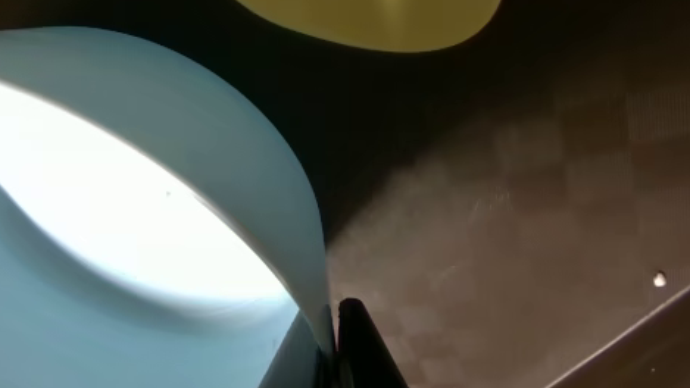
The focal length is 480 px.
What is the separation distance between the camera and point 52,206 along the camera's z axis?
0.12 metres

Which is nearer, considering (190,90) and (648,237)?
(190,90)

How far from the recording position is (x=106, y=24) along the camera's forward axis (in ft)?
0.32

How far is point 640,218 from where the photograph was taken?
0.362ft

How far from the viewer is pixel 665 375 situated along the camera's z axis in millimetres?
128

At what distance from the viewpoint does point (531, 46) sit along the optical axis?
0.09 m

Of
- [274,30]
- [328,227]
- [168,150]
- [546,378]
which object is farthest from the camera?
[546,378]

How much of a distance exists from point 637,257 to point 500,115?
52 mm

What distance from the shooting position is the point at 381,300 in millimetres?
137

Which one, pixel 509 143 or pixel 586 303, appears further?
pixel 586 303

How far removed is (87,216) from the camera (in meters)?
0.13

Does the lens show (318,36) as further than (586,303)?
No

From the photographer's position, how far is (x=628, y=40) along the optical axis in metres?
0.09

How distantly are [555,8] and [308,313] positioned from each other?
2.71 inches

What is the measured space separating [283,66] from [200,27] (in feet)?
0.06

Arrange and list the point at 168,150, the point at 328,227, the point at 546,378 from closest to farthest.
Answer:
the point at 168,150 → the point at 328,227 → the point at 546,378

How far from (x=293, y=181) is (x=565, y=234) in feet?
0.22

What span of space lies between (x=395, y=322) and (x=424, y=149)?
5.9cm

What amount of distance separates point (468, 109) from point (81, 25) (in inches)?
3.30

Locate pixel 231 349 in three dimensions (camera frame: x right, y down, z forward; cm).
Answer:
(-3.2, 4.4, 13.7)

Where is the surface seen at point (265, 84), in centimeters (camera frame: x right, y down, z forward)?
(-1.7, -2.4, 10.1)

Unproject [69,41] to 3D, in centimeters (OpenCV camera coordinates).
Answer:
(-4.9, -2.7, 8.2)

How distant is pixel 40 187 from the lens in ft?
0.40
